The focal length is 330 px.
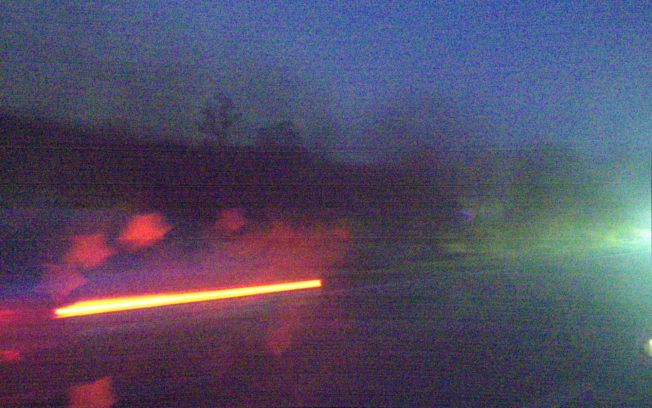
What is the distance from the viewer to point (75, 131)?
962cm

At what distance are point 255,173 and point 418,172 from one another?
785cm

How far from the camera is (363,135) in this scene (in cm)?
1480

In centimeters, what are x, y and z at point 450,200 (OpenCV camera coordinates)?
(580, -27, 1595)

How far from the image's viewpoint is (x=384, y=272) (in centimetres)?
745

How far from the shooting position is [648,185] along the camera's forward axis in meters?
26.4

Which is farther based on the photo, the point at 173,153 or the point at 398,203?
the point at 398,203

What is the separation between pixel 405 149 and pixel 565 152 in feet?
38.0

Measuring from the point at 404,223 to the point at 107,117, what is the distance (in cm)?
1057

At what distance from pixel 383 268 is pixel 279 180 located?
5112mm

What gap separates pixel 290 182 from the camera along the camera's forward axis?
11.7 meters

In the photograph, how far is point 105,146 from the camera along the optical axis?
10.1 metres

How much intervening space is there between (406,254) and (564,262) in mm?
4348

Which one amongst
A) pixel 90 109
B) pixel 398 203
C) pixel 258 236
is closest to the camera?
pixel 258 236

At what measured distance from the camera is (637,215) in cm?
2522

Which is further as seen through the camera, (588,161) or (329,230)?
(588,161)

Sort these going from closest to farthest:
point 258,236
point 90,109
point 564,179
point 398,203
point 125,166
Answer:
point 258,236 → point 90,109 → point 125,166 → point 398,203 → point 564,179

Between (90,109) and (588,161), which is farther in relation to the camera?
(588,161)

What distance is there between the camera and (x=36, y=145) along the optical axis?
8381mm

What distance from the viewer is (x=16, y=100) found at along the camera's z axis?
9518 millimetres

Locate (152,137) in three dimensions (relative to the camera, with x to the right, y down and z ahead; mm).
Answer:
(-5072, -1910, 9644)

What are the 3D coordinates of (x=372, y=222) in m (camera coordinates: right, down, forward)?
(1.67, 0.59, 12.60)

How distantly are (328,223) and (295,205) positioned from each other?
130 cm
